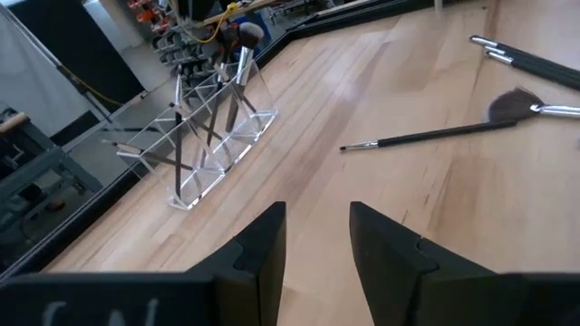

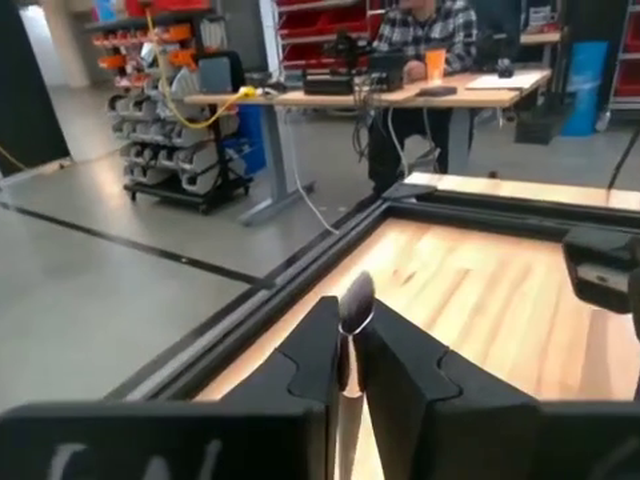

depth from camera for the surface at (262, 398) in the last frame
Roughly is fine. 6 centimetres.
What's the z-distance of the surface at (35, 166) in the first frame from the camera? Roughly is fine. 207 centimetres.
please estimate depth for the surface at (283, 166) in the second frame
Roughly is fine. 281 centimetres.
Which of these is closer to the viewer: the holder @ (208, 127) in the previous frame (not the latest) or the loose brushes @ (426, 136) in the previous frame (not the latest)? The loose brushes.
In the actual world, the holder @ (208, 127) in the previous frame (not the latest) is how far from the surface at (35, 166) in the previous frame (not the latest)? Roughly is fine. 245 centimetres.
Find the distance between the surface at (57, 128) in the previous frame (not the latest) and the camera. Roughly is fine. 371 centimetres.
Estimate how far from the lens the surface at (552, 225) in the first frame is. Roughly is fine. 16 centimetres.
